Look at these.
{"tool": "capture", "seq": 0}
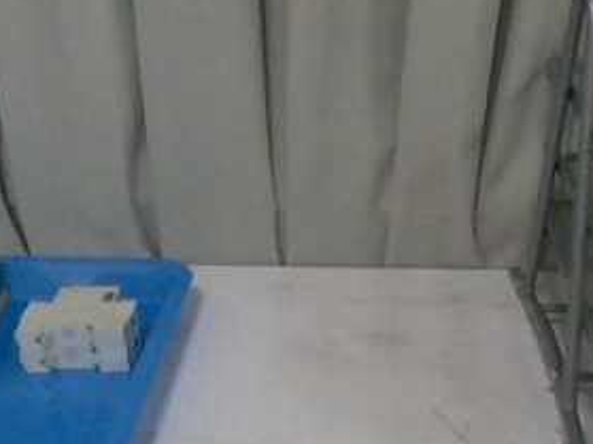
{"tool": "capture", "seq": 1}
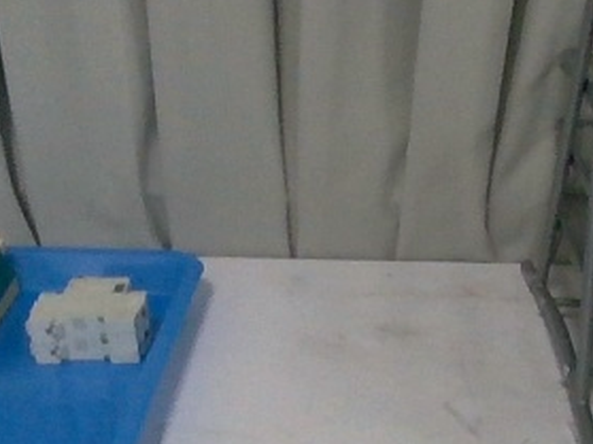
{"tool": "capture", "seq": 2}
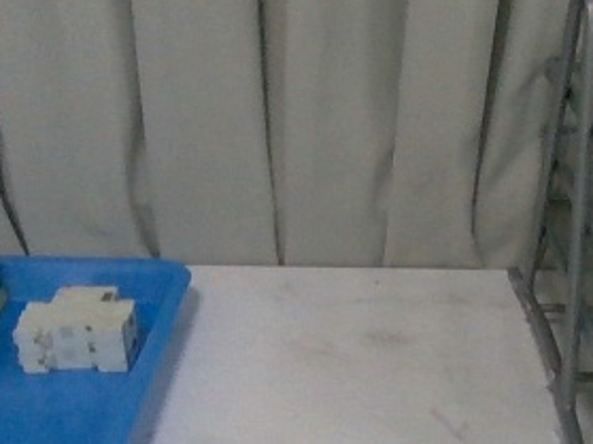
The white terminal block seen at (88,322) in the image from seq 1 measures 0.08 m across.
